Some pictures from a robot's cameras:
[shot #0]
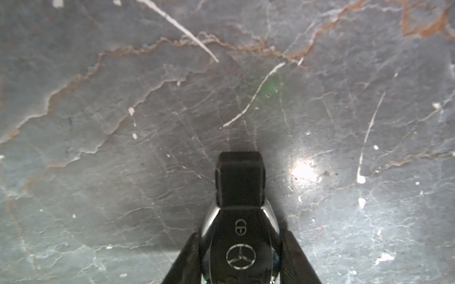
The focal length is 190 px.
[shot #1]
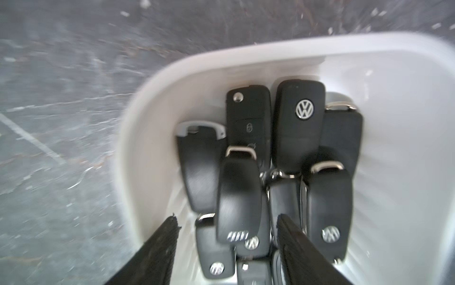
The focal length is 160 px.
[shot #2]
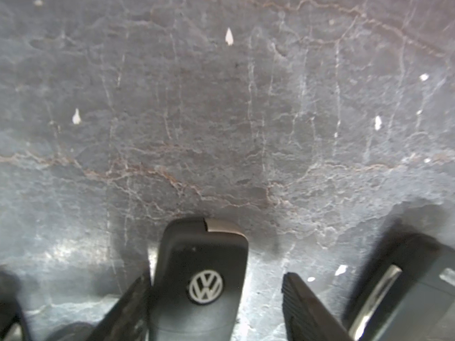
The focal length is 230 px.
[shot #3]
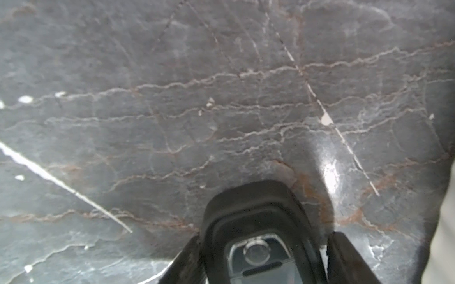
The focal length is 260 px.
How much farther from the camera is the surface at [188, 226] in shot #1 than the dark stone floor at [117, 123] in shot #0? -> 6.0 centimeters.
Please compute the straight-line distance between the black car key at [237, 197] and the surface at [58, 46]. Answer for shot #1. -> 16.6 centimeters.
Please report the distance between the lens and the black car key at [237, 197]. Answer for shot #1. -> 10.8 centimeters.
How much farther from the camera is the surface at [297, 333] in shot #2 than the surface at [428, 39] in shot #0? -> 2.9 centimeters.
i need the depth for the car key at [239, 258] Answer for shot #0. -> 7.8 centimeters.
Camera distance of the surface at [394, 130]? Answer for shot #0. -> 7.2 centimeters.
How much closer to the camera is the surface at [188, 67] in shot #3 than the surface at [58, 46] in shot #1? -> 4.3 centimeters.
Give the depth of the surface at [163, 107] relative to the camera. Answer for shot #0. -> 7.5 centimeters.
